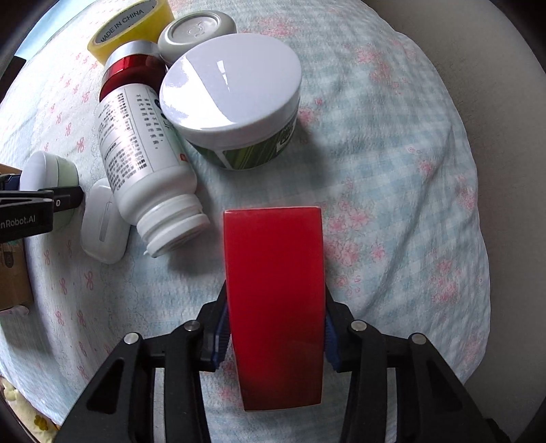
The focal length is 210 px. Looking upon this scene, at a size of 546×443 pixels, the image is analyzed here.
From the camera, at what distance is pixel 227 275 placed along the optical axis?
3.32 inches

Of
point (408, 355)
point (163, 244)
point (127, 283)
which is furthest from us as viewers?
point (127, 283)

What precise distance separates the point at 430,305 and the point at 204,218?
0.528 feet

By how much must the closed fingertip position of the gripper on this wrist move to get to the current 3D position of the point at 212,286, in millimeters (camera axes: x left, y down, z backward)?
(34, -8, 22)

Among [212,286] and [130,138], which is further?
[212,286]

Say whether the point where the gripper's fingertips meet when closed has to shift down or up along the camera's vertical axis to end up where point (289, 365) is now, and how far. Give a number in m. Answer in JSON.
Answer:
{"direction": "down", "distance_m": 0.024}

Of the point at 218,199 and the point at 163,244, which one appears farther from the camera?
the point at 218,199

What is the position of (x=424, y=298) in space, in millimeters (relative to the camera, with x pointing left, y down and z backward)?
(-107, 46, -114)

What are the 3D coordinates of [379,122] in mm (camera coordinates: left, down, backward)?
(-74, -77, -116)

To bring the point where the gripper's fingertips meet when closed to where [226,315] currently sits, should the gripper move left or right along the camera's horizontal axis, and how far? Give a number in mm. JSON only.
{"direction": "left", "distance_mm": 22}

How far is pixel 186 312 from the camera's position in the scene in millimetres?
105

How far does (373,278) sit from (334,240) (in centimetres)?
3.4

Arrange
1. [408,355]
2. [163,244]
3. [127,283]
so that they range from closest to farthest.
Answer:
[408,355] < [163,244] < [127,283]

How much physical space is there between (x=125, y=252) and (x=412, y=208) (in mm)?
186

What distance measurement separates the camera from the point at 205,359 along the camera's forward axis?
0.06 metres

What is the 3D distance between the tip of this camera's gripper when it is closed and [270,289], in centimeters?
4.8

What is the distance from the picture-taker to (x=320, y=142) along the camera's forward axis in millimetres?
114

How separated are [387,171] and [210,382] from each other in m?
0.17

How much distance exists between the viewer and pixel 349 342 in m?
0.07

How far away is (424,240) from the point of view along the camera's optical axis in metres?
0.12

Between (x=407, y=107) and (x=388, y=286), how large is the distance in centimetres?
13.8

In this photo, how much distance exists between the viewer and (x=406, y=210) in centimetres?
11.4

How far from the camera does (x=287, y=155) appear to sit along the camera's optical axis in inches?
4.45

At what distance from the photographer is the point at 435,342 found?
11.6 cm

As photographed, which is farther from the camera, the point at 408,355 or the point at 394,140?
the point at 394,140

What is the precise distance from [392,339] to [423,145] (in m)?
0.14

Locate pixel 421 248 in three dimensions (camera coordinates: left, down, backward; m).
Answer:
(-0.100, 0.010, -0.115)
